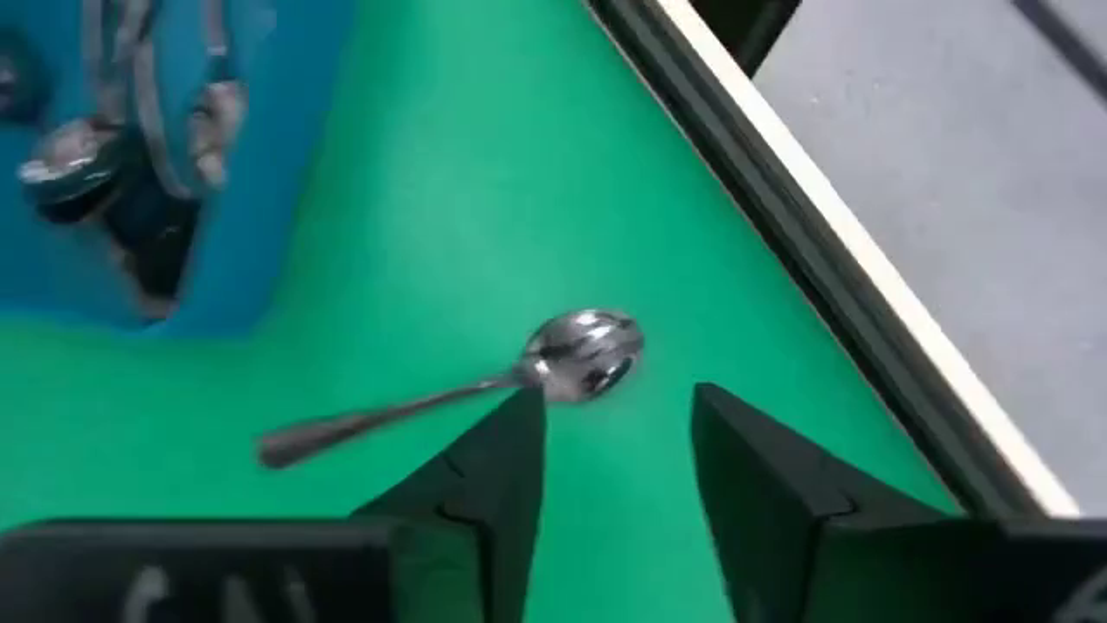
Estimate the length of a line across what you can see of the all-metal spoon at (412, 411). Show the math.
Physical size ≈ 17.8 cm
Edges: (262, 462), (643, 335)
Size in the image = sqrt((643 - 262)^2 + (462 - 335)^2) = 402 px
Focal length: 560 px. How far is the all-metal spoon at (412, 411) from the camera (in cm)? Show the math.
Depth = focal length * physical size / size in the image = 560 * 17.8 / 402 = 24.8 cm
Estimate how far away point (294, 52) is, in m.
0.25
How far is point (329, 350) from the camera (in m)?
0.26
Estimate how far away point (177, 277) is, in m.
0.25
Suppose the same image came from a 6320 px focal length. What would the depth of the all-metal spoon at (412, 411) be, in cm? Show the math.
Depth = focal length * physical size / size in the image = 6320 * 17.8 / 402 = 279.8 cm
